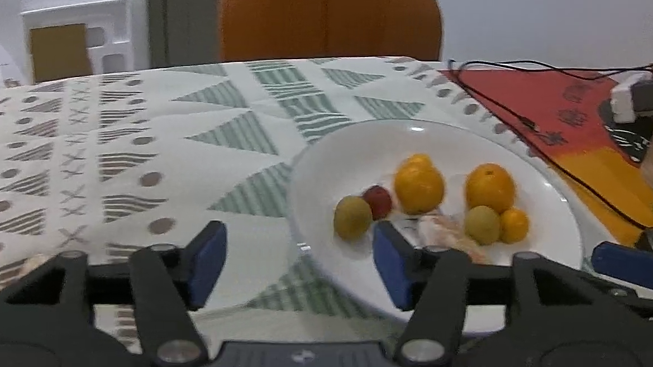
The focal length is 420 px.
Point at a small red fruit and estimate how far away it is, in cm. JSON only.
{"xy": [376, 195], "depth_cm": 28.0}
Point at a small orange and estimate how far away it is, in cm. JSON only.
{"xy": [487, 185], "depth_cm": 27.7}
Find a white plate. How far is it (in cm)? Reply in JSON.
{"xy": [360, 155], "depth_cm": 31.5}
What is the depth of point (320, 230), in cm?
24.7
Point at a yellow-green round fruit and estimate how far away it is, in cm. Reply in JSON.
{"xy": [351, 213], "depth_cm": 26.1}
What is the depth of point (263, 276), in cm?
23.7
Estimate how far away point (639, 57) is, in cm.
61.8
